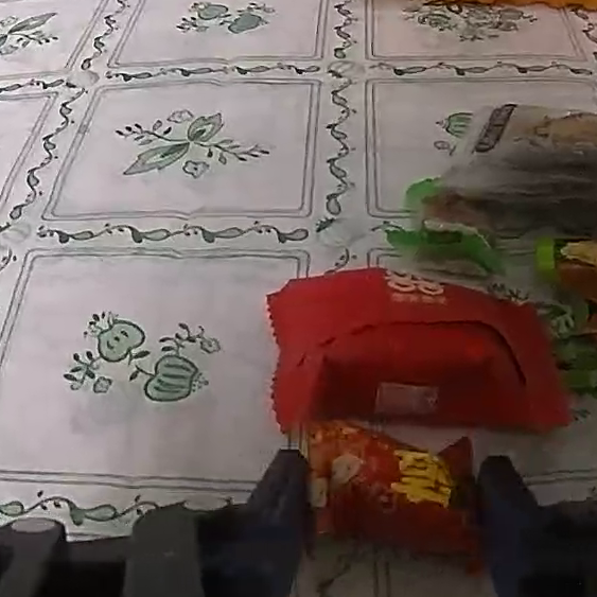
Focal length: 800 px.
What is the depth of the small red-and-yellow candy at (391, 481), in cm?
16.4
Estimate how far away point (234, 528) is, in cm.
10.3
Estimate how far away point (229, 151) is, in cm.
25.2
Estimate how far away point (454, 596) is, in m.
0.156
